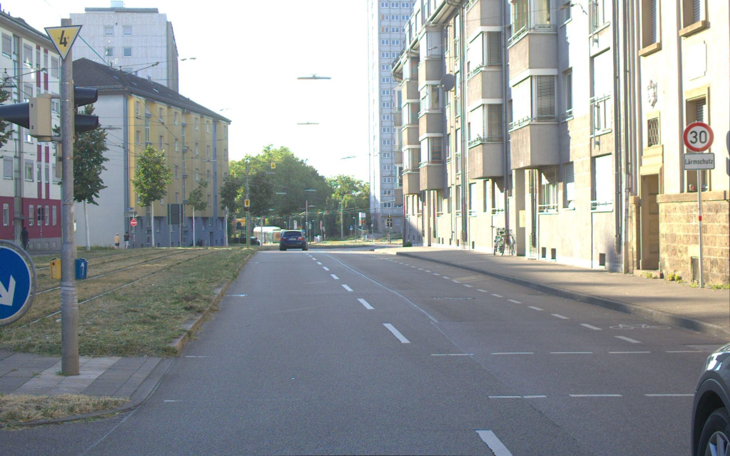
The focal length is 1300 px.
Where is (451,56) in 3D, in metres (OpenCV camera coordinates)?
(4.64, -8.69, 68.07)

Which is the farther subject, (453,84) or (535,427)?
(453,84)

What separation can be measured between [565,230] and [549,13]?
262 inches

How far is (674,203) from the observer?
28763mm

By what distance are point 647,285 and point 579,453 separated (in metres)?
19.2

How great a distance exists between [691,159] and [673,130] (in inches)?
182

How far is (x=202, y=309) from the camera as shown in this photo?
20.9m

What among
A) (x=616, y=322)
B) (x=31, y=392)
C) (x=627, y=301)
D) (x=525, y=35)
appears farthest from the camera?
(x=525, y=35)

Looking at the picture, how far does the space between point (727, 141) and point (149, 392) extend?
16.1m

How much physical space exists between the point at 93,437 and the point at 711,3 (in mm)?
20724

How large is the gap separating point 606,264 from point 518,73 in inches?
586

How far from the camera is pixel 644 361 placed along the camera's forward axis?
14.7 m

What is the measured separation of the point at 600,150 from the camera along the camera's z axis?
1399 inches

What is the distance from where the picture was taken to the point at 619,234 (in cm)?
3378

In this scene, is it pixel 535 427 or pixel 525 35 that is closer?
pixel 535 427

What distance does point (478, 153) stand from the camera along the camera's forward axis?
5922 centimetres

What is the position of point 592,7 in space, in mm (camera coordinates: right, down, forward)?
(6411, -5987, 36305)

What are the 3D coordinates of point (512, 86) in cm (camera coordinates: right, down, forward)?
(565, -514, 4909)

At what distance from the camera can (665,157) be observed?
1172 inches

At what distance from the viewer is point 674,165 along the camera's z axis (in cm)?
2920

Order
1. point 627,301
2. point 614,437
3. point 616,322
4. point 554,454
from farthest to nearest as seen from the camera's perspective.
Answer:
1. point 627,301
2. point 616,322
3. point 614,437
4. point 554,454

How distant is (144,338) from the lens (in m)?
15.9

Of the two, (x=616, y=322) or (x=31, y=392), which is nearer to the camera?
(x=31, y=392)
